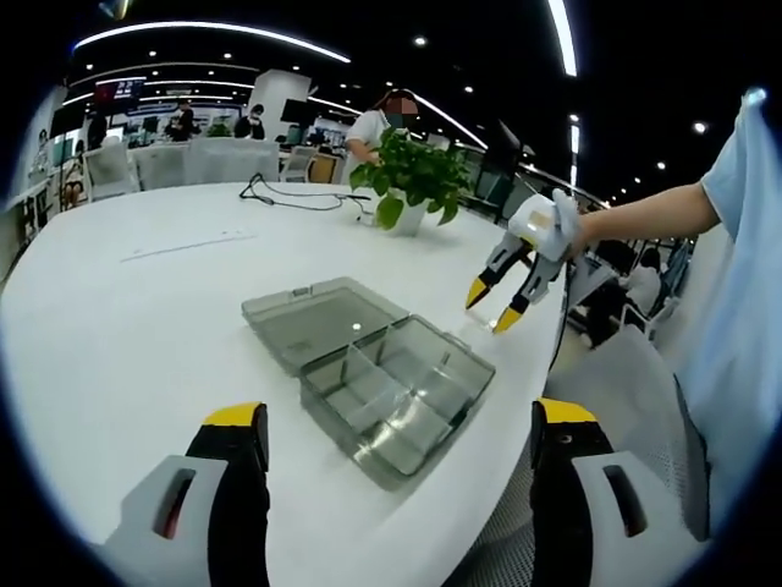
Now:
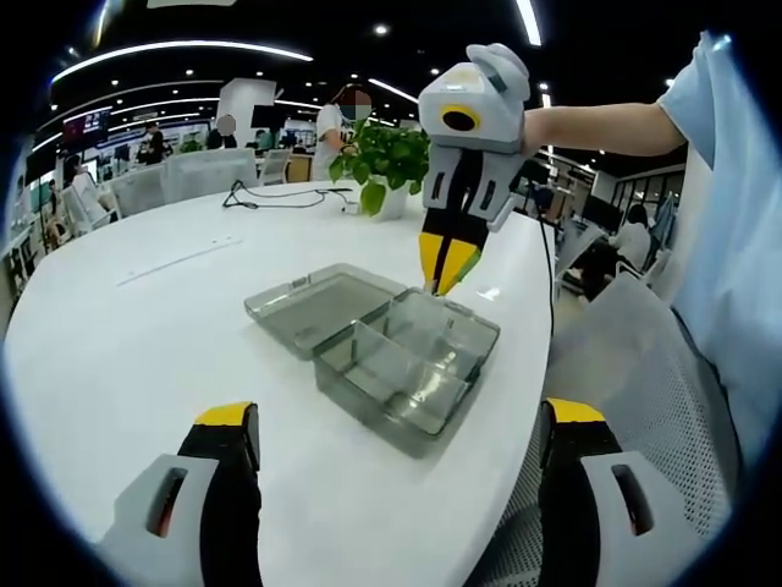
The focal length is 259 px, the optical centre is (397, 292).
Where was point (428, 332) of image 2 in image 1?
[421, 363]
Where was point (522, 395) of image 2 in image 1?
[507, 439]
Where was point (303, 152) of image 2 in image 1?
[329, 152]
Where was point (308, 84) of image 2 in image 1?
[343, 86]
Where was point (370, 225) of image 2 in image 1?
[383, 239]
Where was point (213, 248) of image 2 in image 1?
[221, 240]
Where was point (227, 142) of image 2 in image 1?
[255, 131]
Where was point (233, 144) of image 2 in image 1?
[261, 135]
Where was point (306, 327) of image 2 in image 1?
[299, 340]
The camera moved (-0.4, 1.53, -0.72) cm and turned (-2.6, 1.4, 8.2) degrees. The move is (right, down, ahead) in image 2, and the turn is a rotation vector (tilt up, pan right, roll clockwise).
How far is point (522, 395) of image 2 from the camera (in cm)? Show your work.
In image 1: (507, 439)
Lens distortion: too large to triangulate
Depth ~ 24.1 cm
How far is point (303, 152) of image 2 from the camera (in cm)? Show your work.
In image 1: (329, 152)
Lens distortion: too large to triangulate
Depth ~ 403.3 cm
